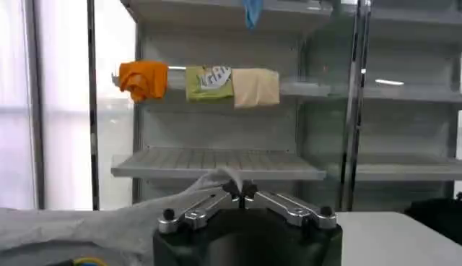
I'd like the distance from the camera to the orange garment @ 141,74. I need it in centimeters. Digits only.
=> 92.5
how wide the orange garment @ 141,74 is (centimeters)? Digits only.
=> 18.4
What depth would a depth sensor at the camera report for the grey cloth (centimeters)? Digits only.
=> 36.0
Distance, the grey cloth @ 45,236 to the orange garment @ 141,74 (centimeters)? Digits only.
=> 69.4
